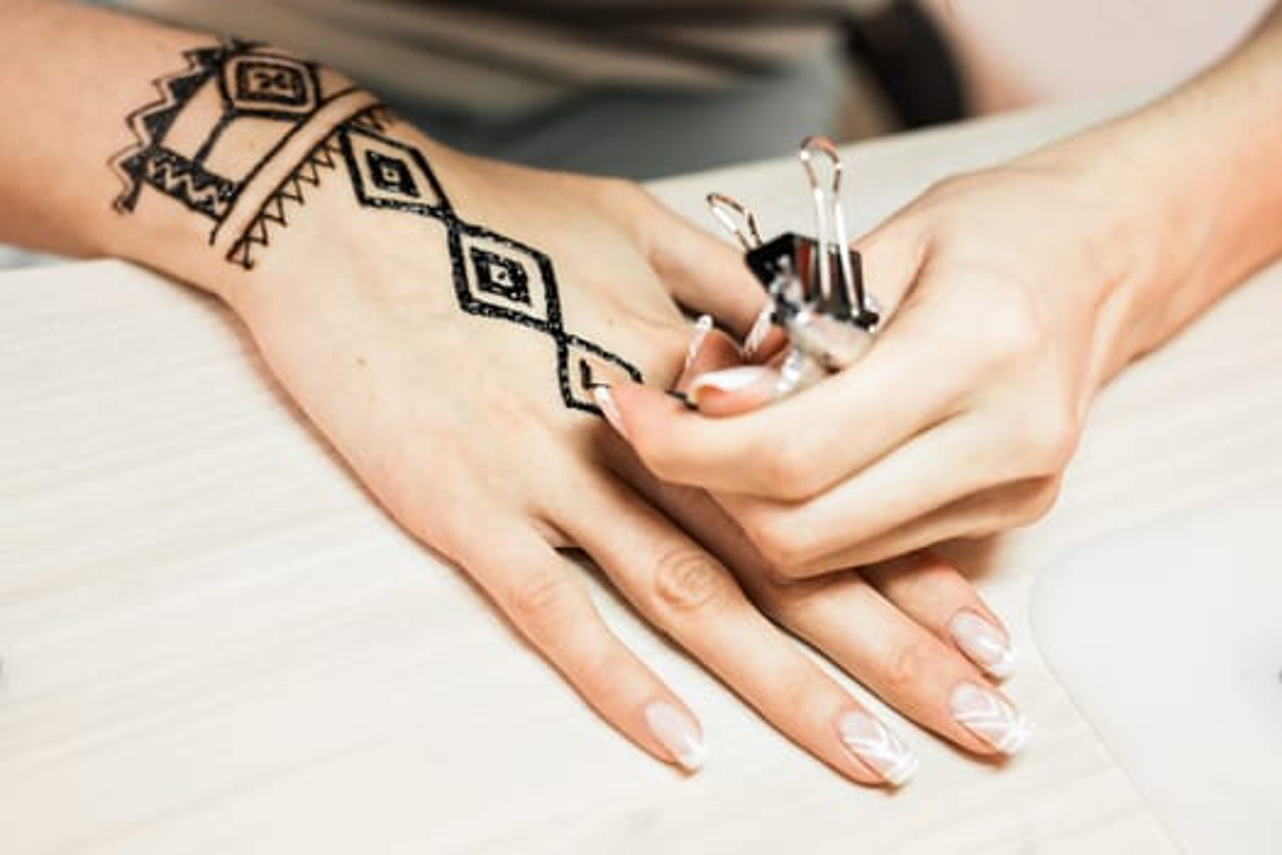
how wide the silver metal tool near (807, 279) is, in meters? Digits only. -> 0.017
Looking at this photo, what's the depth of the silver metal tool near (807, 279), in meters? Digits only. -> 0.295
